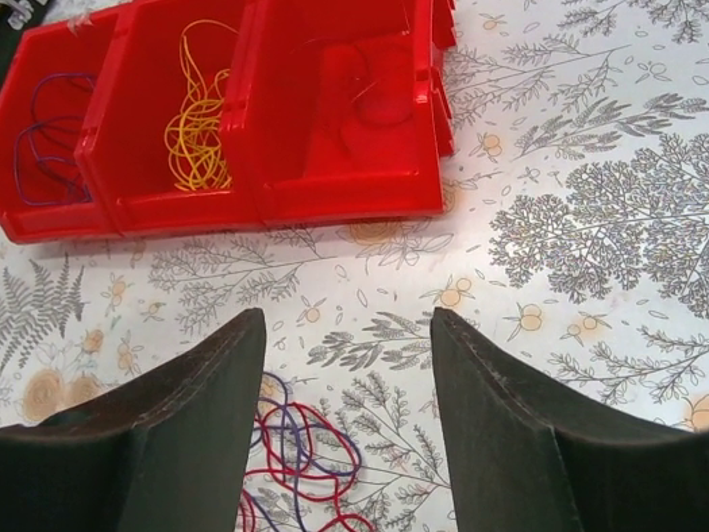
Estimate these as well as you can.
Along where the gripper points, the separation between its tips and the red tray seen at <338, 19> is 306 mm.
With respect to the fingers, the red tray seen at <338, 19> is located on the left.
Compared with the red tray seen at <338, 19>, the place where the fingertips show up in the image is lower.
